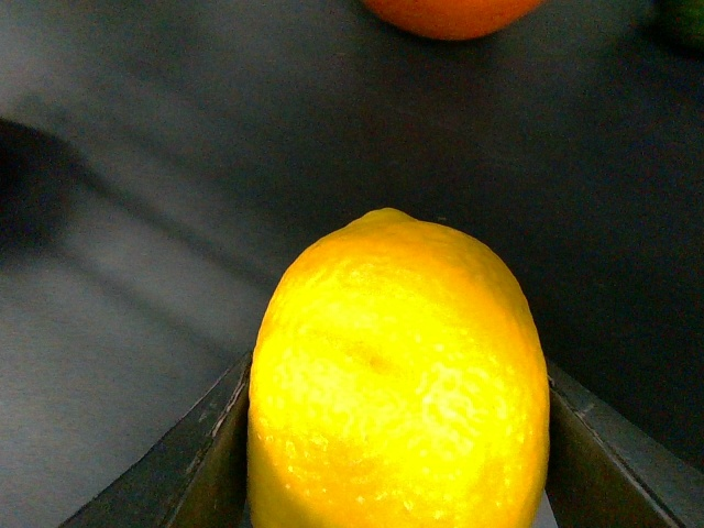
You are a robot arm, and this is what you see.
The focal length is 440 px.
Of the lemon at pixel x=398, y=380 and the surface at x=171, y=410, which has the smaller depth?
lemon at pixel x=398, y=380
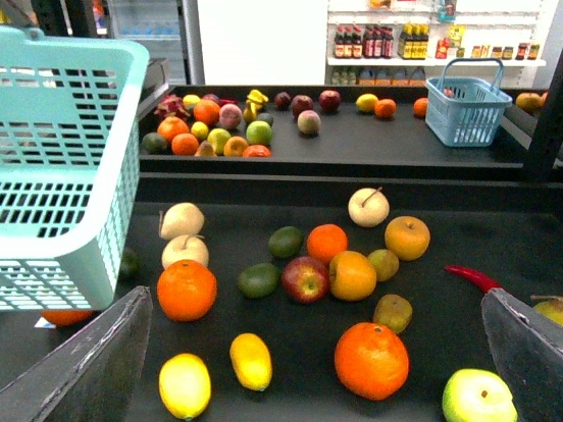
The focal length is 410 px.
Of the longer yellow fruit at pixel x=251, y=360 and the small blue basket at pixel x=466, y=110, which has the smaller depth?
longer yellow fruit
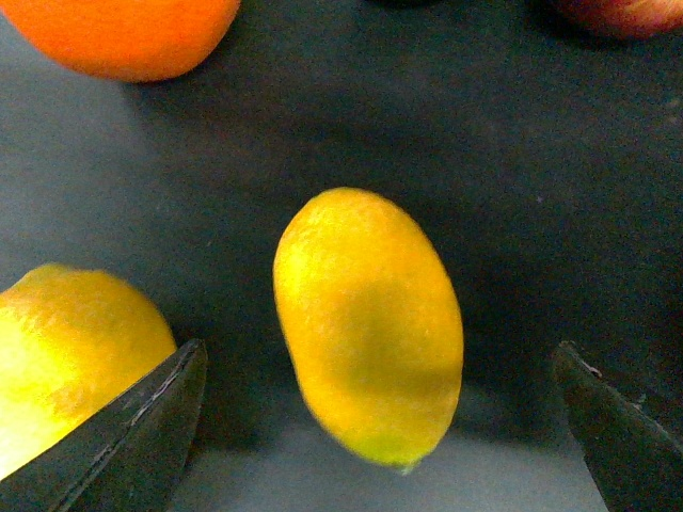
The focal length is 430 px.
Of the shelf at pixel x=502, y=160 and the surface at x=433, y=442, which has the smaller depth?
surface at x=433, y=442
